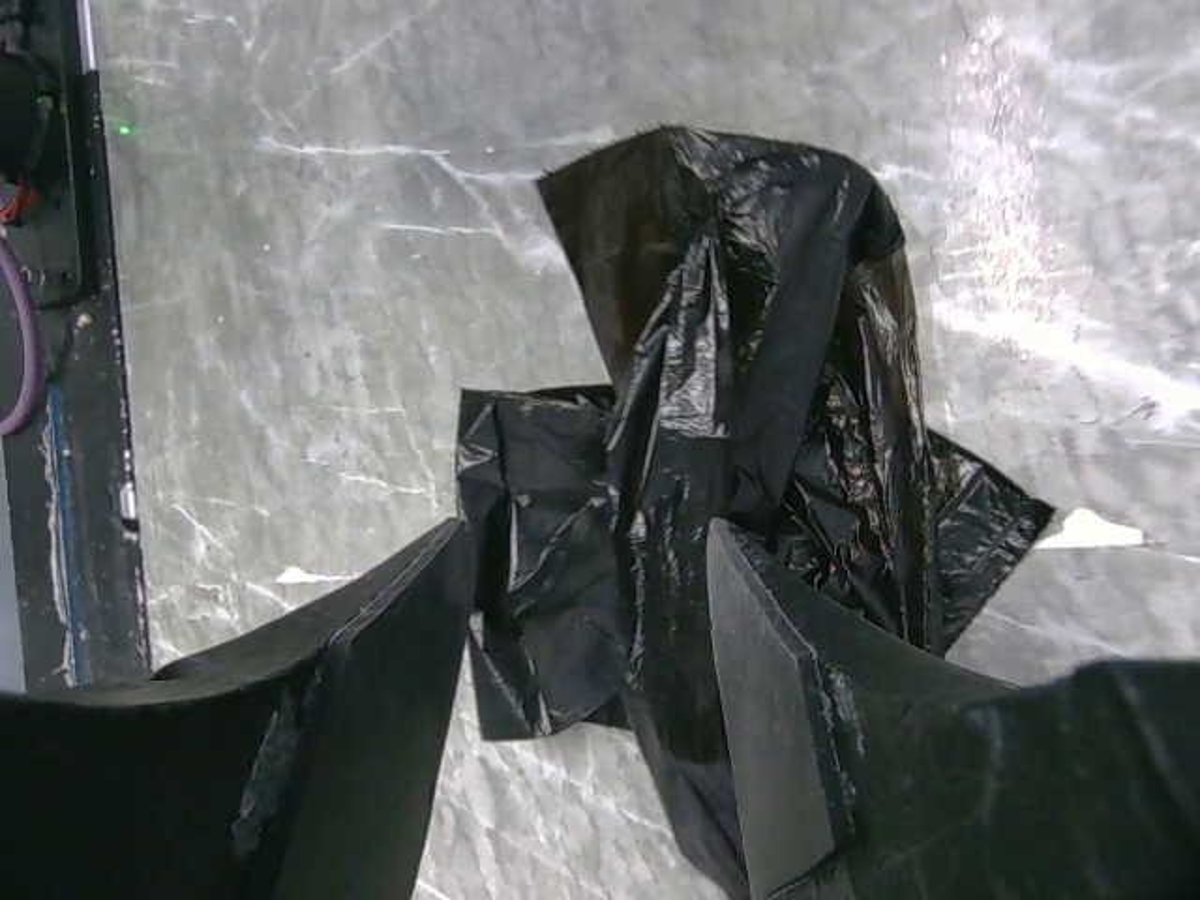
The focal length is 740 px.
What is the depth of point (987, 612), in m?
0.201
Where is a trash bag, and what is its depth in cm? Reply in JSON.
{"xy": [739, 267], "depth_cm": 17.6}
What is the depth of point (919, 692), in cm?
6.5
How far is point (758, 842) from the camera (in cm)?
9.8
